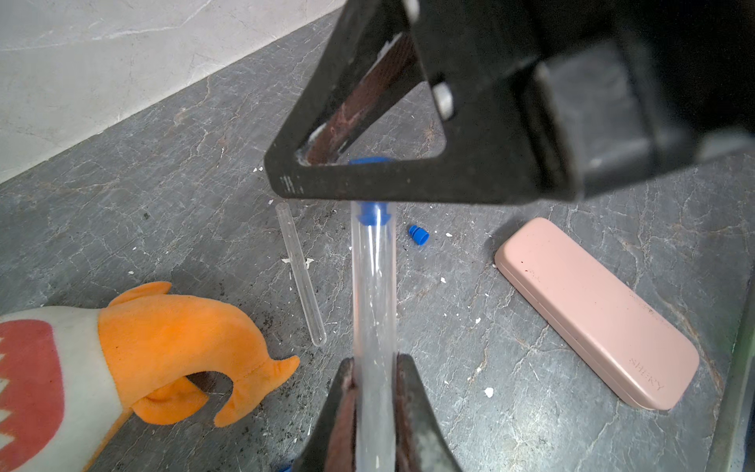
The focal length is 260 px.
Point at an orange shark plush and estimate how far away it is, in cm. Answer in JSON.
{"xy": [90, 366], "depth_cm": 17.3}
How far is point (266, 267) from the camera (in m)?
0.280
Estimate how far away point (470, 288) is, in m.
0.271
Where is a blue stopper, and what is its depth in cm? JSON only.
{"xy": [418, 233], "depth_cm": 28.5}
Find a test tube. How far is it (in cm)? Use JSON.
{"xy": [315, 327], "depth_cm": 24.6}
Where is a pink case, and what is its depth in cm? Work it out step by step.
Position in the image: (643, 358)
Endpoints: (570, 345), (625, 284)
Apparent span = √((625 - 570)² + (345 - 284)²) = 82 px
Real span ≈ 7.2 cm
Depth = focal length × real span / apparent span = 260 × 7.2 / 82 = 22.8 cm
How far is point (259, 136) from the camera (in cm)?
36.6
